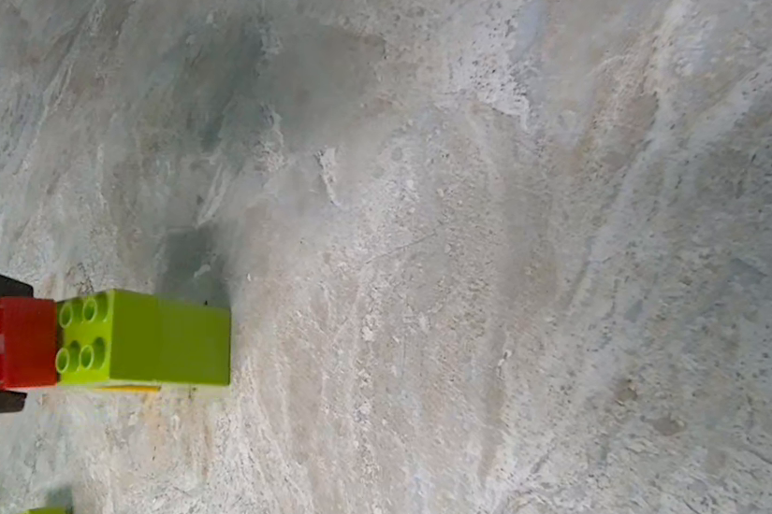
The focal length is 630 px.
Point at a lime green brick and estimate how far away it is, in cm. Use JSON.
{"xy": [131, 336], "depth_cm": 23.1}
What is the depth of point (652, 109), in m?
0.177
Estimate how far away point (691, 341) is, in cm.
16.5
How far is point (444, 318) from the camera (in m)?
0.208
